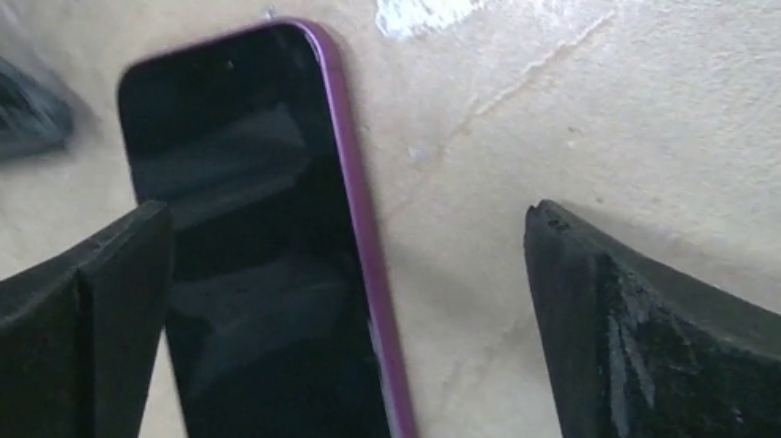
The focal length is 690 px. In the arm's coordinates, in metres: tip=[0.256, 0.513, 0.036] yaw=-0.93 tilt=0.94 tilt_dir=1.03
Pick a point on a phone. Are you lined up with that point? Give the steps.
Phone: at (251, 215)
Going straight down, the gripper lands at: (391, 203)
Error right in the picture ≈ -0.036 m
Error up in the picture ≈ -0.004 m
Picture right, in the arm's axes = (cos(yaw), sin(yaw)) = (cos(-0.93), sin(-0.93)) = (0.598, -0.802)
Picture up, in the arm's axes = (-sin(yaw), cos(yaw)) = (0.802, 0.598)
Move = error right * picture right + error up * picture up = -0.036 * (0.598, -0.802) + (-0.004) * (0.802, 0.598) = (-0.025, 0.026) m
Goal = tip + move = (0.256, 0.513) + (-0.025, 0.026) = (0.231, 0.539) m
Length of the move = sqrt((-0.025)^2 + 0.026^2) = 0.036 m
Lined up (within 0.02 m)? 0.036 >= 0.02, so no
